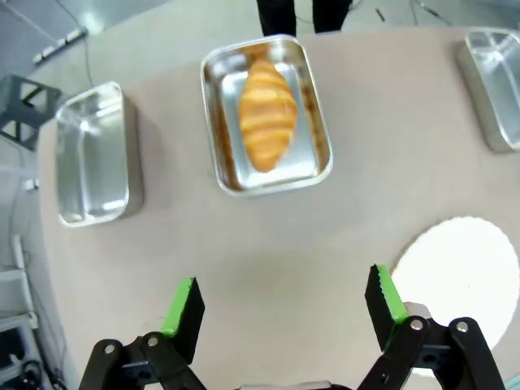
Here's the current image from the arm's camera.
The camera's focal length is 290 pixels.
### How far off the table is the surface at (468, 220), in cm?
The surface at (468, 220) is 1.6 centimeters above the table.

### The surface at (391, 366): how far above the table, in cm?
Relative to the table, the height of the surface at (391, 366) is 27.8 centimeters.

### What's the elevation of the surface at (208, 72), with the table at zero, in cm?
The surface at (208, 72) is 4.6 centimeters above the table.

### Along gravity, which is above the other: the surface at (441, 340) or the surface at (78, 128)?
The one that's higher is the surface at (441, 340).

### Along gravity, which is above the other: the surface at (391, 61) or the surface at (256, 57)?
Of the surface at (391, 61) and the surface at (256, 57), the surface at (256, 57) is higher.

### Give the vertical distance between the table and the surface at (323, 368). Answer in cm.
Relative to the table, the height of the surface at (323, 368) is 0.0 centimeters.

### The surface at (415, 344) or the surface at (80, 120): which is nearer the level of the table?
The one that's lower is the surface at (80, 120).

